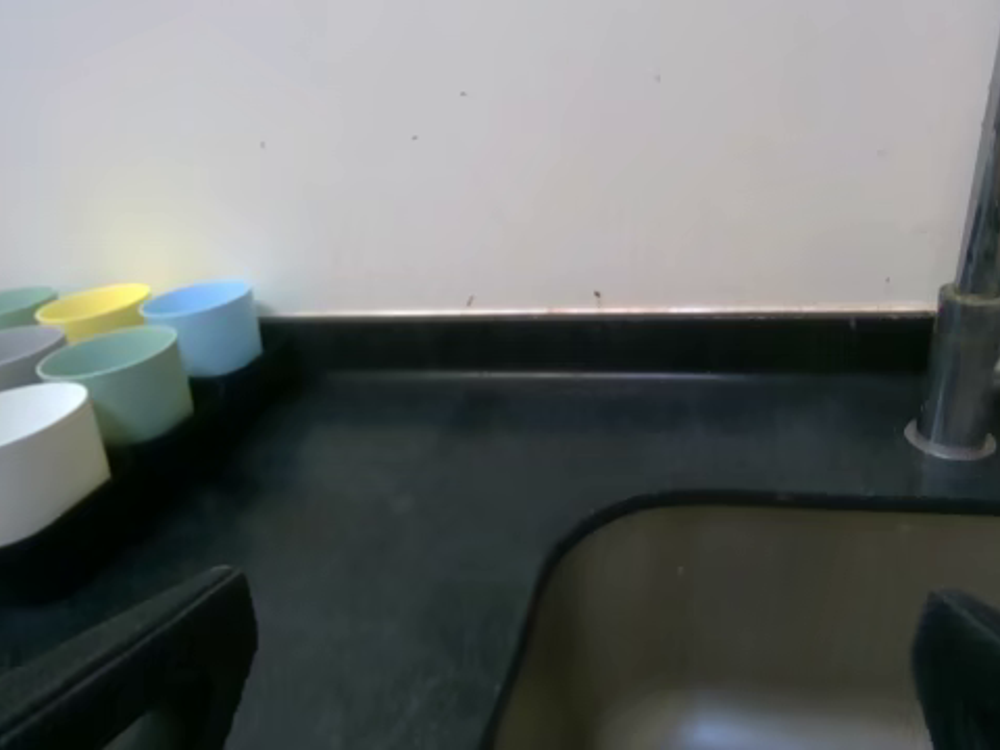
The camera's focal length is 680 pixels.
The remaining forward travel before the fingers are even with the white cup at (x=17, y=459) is 19 cm.
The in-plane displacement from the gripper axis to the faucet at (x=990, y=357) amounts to 21 cm right and 8 cm down.
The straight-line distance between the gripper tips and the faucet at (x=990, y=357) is 33 cm.
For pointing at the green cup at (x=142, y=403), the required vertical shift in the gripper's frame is down.
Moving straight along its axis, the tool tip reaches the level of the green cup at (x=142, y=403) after 27 cm.
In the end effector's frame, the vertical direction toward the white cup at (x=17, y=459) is down.
